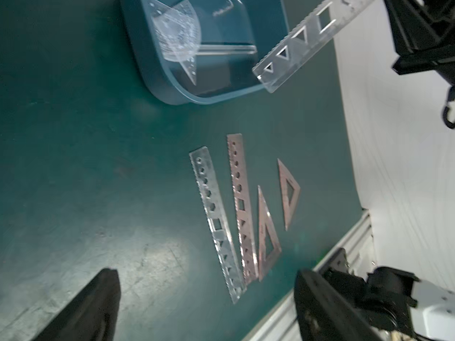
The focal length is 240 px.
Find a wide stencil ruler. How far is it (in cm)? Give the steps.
Location: (201, 159)
Edge pixels: (198, 149), (239, 297)
Size in pixels = sqrt((239 - 198)^2 + (297 - 149)^2) = 154 px
Actual size: about 20.7 cm
Depth = focal length * actual size / size in pixels = 240 * 20.7 / 154 = 32.3 cm
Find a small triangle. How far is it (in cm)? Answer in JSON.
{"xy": [288, 179], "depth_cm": 44.7}
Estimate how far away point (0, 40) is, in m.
0.20
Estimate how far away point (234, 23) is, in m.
0.39
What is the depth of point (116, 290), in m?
0.10
